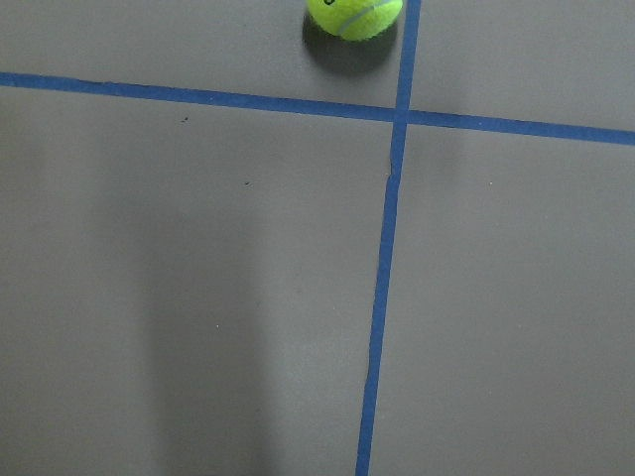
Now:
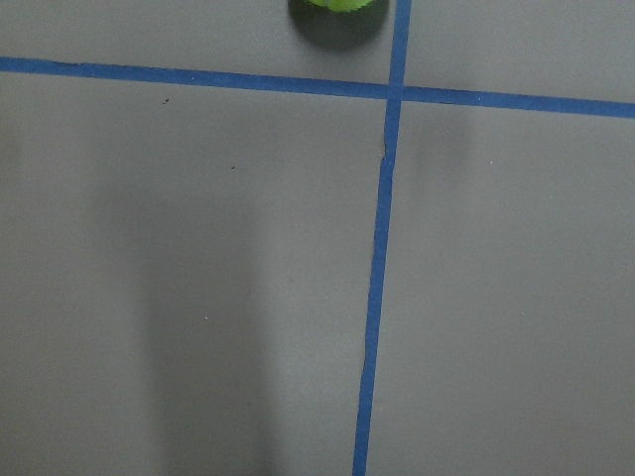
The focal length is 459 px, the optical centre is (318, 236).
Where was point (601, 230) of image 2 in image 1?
[594, 248]
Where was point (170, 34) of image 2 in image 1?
[190, 57]
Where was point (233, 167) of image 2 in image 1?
[247, 182]
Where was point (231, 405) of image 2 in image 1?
[239, 410]
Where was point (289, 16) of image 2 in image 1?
[303, 43]
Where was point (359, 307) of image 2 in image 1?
[364, 318]
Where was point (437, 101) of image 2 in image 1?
[440, 125]
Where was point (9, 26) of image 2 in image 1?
[37, 45]
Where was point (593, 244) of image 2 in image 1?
[586, 261]
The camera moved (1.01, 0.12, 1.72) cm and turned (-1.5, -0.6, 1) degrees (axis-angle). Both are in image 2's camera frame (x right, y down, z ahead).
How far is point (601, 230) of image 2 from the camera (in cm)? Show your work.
Same point in image 1: (594, 248)
Lens distortion: small
Corrected for the turn = (594, 248) rotated by (1.5, 0.6, -1) degrees = (601, 231)
Disparity in y = 231 − 230 = 1 px, too small to triangulate
Depth by eye ≈ 32.5 cm
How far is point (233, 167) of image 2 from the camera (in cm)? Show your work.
Same point in image 1: (247, 182)
Lens distortion: small
Corrected for the turn = (247, 182) rotated by (1.5, 0.6, -1) degrees = (251, 171)
Disparity in x = 251 − 233 = 18 px
Pixels from centre = 251 − 318 = -67 px
Depth = (focal length × move right − pixels from centre × move ahead) ÷ disparity = (459 × 1.01 − (-67) × 1.72) ÷ 18 = (463.59 − (-115.24)) ÷ 18 = 578.83 ÷ 18 = 32.2 cm
